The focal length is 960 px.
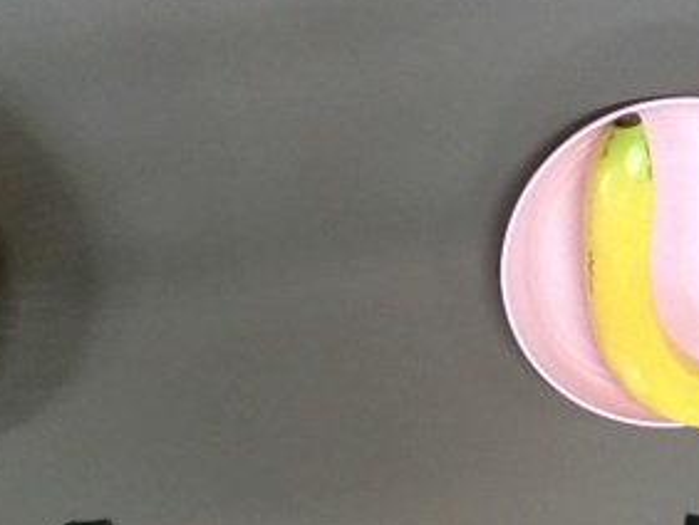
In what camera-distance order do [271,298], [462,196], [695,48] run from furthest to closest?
[271,298]
[462,196]
[695,48]

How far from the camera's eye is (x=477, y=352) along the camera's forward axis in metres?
0.582

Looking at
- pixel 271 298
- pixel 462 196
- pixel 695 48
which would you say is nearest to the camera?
pixel 695 48

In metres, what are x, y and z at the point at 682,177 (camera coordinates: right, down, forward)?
(0.188, -0.048, 0.523)

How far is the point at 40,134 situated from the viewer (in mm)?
564

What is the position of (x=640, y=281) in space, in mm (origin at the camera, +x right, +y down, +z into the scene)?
(158, 10, 510)

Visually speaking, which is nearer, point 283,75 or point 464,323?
point 283,75

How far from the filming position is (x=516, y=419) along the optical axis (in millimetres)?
595

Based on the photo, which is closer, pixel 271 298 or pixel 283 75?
pixel 283 75

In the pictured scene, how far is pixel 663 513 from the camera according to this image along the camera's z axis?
608mm

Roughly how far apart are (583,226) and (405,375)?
145 millimetres

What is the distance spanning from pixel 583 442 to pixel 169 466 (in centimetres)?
26.1

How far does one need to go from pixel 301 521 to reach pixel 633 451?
216 mm

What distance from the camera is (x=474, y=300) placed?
57.0 centimetres

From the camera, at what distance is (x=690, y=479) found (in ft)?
1.958

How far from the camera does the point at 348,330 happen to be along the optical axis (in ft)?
1.922

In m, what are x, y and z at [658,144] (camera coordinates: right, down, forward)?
(0.172, -0.065, 0.516)

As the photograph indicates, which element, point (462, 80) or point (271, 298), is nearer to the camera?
point (462, 80)

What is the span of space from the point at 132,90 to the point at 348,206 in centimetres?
13.7

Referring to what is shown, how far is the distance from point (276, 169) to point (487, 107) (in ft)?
0.411

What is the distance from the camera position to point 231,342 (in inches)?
23.53

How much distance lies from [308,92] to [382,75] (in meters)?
0.043

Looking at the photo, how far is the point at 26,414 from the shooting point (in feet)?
2.070
